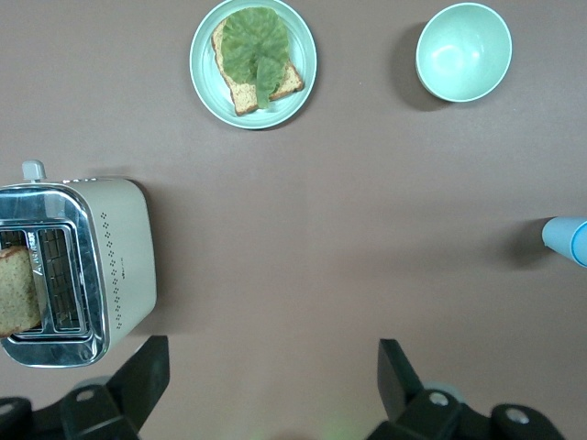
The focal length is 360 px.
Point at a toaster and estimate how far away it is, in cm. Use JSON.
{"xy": [84, 229], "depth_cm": 44.8}
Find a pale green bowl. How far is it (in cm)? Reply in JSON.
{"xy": [463, 52], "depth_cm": 54.7}
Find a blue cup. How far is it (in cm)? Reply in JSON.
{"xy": [563, 233], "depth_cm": 53.9}
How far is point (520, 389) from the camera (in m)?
0.649
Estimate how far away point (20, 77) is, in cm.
59.1
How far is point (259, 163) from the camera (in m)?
0.600
